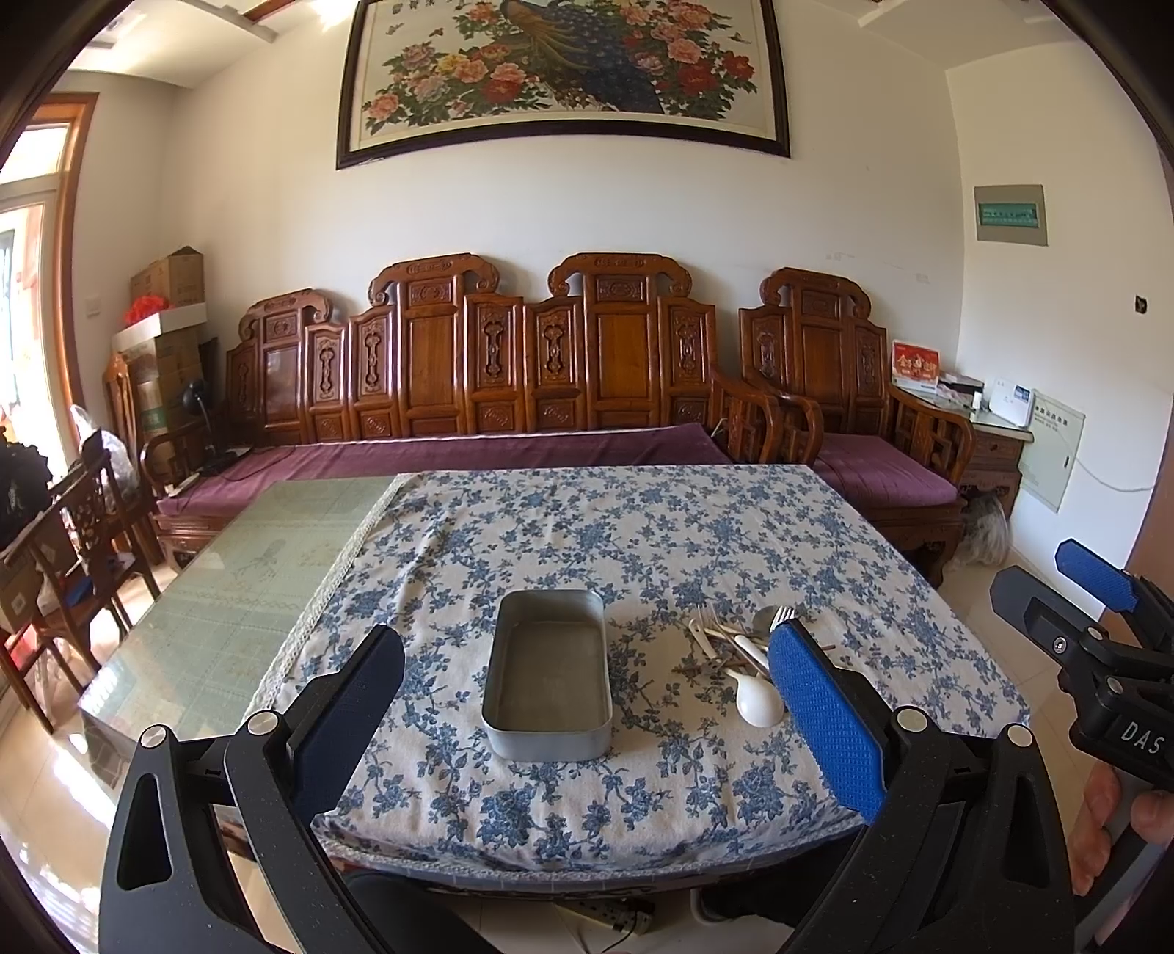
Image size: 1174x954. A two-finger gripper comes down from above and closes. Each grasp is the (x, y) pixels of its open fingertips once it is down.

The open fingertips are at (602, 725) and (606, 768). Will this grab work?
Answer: No

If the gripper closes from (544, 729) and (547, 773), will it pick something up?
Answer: Yes

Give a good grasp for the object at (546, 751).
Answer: [[550, 729], [551, 773]]

